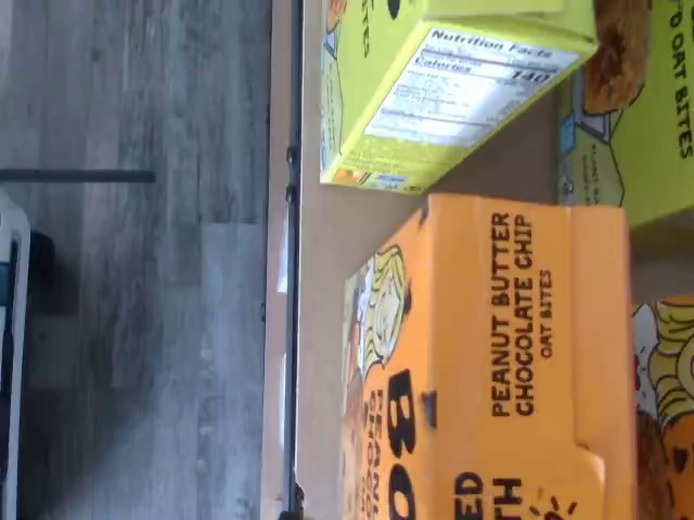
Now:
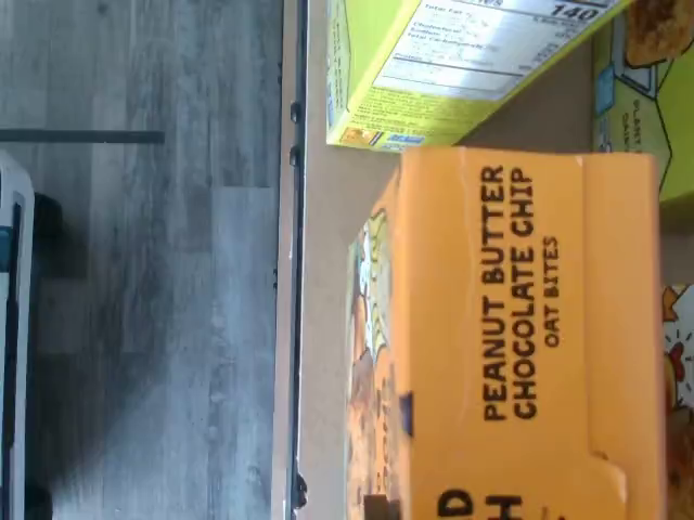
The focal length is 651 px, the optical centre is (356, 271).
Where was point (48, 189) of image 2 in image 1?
[41, 226]
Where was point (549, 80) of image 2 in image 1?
[517, 126]
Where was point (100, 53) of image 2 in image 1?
[93, 96]
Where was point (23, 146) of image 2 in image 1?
[16, 185]
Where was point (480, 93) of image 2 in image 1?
[456, 140]
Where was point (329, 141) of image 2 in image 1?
[322, 180]
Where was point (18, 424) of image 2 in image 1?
[12, 456]
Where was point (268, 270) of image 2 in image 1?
[256, 304]
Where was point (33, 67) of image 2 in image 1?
[27, 109]
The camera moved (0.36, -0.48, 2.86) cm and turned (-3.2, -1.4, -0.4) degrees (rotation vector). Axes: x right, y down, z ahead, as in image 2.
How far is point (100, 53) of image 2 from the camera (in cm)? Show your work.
Same point in image 1: (93, 96)
Lens distortion: small
Without the rotation = (93, 96) rotated by (3.2, 1.4, 0.4) degrees = (108, 56)
Disparity in x = 108 - 100 = 8 px, too small to triangulate
Estimated depth ~ 98.7 cm
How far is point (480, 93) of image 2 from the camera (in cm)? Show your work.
Same point in image 1: (456, 140)
Lens distortion: small
Without the rotation = (456, 140) rotated by (3.2, 1.4, 0.4) degrees = (475, 102)
Disparity in y = 102 - 93 = 9 px, too small to triangulate
Estimated depth ~ 20.5 cm
